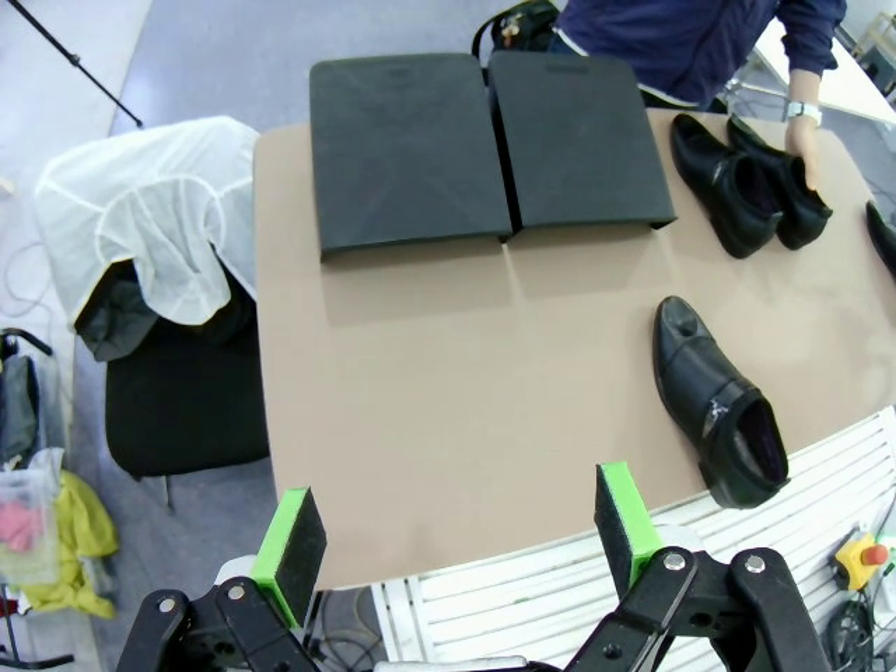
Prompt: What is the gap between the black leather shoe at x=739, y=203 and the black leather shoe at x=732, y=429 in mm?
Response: 151 mm

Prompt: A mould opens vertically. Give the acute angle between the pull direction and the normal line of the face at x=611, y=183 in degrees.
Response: 15 deg

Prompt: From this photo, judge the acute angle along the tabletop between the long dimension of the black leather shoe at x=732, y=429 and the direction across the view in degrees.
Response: 71 deg

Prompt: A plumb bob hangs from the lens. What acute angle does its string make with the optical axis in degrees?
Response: 22 deg

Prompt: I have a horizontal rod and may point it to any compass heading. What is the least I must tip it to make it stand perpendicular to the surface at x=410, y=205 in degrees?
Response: 76 deg

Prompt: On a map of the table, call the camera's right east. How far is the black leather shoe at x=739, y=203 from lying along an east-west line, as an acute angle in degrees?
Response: 71 deg

